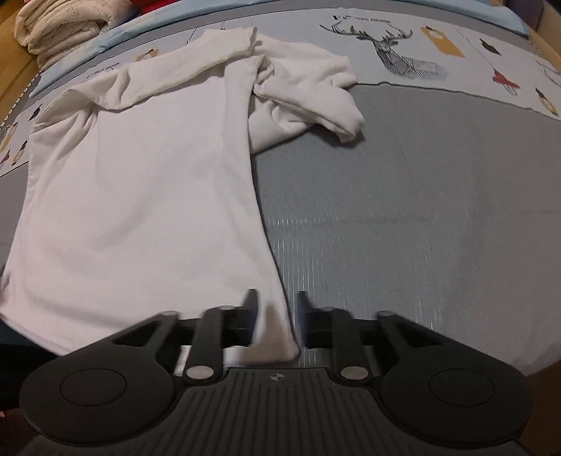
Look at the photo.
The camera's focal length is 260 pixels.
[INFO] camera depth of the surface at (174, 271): 9.2 inches
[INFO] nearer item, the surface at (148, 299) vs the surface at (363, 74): the surface at (148, 299)
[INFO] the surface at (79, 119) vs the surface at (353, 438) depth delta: 11.5 inches
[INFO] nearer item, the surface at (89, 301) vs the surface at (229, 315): the surface at (229, 315)
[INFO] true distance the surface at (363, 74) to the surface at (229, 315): 14.3 inches
